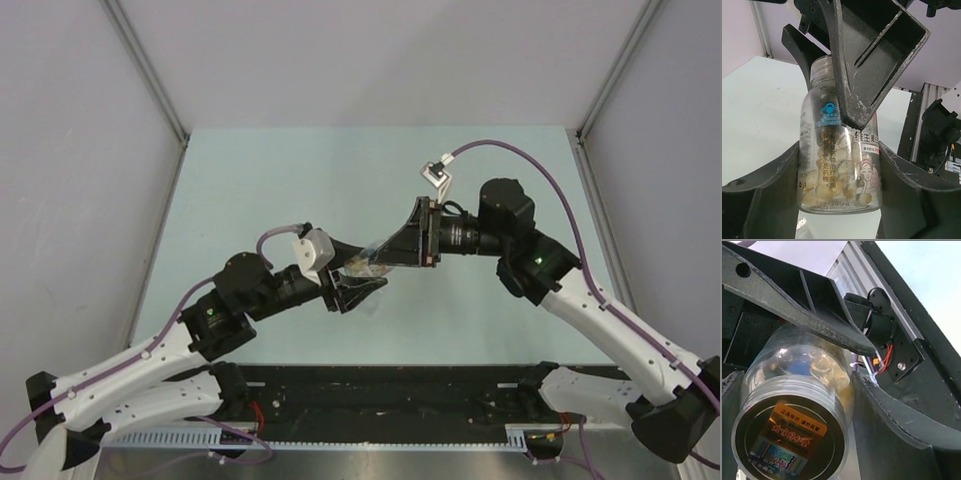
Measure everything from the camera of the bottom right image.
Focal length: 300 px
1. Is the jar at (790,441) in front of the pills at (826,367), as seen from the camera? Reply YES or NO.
YES.
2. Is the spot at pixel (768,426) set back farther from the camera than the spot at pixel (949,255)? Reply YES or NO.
NO.
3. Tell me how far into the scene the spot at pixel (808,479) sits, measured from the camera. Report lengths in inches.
4.6 inches.
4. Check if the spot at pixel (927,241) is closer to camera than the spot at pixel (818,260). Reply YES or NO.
YES.
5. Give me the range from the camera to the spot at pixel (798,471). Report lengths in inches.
4.5 inches.
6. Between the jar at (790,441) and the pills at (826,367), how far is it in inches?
1.4 inches.
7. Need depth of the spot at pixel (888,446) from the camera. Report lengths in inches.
3.5 inches.
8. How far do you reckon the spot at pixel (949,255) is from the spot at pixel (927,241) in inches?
2.5 inches.
